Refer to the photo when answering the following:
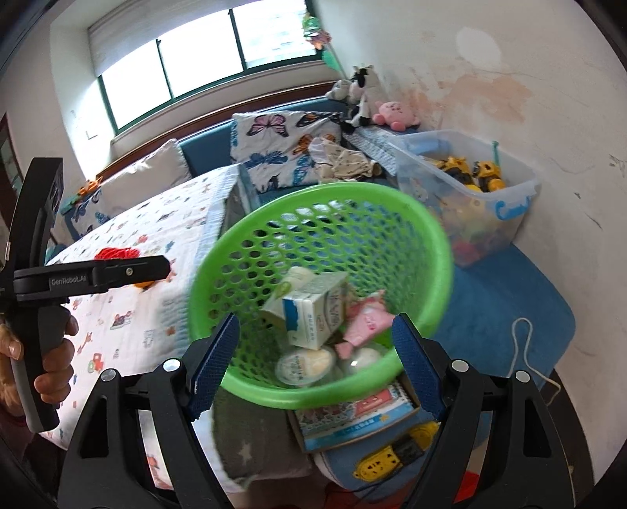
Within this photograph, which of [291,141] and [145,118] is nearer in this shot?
[291,141]

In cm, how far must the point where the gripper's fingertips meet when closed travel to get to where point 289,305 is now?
14.5

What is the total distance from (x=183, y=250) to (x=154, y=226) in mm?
183

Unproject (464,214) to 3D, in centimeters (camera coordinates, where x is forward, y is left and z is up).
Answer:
(48.6, -35.0, 8.9)

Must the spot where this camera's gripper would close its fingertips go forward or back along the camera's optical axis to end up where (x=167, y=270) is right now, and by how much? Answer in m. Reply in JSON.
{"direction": "forward", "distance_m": 0.031}

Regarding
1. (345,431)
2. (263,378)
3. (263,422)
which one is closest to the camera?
(263,378)

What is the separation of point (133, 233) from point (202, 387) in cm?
55.5

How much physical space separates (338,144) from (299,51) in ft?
4.117

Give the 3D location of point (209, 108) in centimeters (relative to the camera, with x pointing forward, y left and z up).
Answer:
(157.2, 86.4, 117.1)

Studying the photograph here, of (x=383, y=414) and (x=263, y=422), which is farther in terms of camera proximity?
(x=383, y=414)

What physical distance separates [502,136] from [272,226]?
729mm

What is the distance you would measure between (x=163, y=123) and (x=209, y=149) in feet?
3.002

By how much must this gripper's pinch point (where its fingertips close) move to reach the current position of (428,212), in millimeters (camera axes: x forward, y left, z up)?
(92, -111, 76)

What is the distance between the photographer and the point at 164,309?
10.13 inches

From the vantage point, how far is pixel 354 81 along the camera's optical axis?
43.62 inches

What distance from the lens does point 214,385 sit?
3.03 inches

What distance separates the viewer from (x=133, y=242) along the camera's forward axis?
417 millimetres

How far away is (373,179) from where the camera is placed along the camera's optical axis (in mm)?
1010

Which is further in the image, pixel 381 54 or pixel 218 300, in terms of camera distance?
pixel 381 54

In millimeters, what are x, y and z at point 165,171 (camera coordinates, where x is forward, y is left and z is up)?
(1088, 822, 447)

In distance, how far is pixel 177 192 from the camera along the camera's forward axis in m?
0.569

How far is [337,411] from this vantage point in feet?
1.106

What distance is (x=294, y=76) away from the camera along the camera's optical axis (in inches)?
62.12

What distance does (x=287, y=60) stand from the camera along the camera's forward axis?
1.576 m

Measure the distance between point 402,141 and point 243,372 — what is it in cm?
78.4

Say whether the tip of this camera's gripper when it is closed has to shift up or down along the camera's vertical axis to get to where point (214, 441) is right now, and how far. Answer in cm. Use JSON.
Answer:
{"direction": "down", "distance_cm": 11.6}

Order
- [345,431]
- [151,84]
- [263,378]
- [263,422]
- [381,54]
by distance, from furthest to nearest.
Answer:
[151,84] > [381,54] > [345,431] > [263,422] > [263,378]
